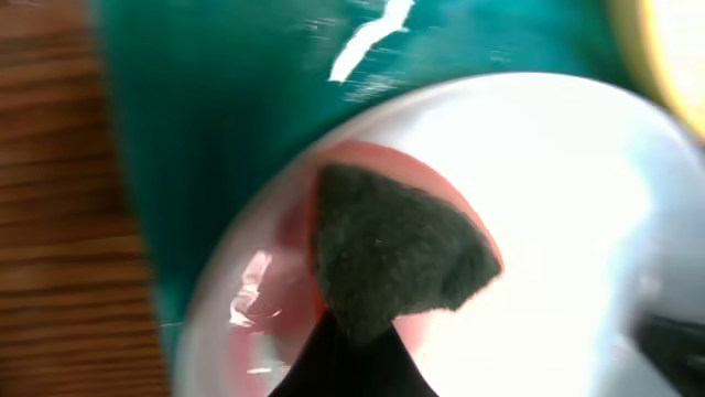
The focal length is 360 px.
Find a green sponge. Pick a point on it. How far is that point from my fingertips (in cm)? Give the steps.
Where the fingertips would meet: pixel (350, 326), depth ≈ 9.5 cm
Green sponge: pixel (404, 260), depth ≈ 7.9 cm
Ahead = object depth - fingertip depth = 7.9 - 9.5 = -1.6 cm
Right of the fingertips ≈ 1.2 cm
Down from the fingertips ≈ -2.0 cm
Straight-line distance = √(ahead² + right² + down²) = √((-1.6)² + 1.2² + (-2.0)²) = 2.8 cm
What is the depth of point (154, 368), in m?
0.119
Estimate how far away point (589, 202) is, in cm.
12.1
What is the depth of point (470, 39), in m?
0.102
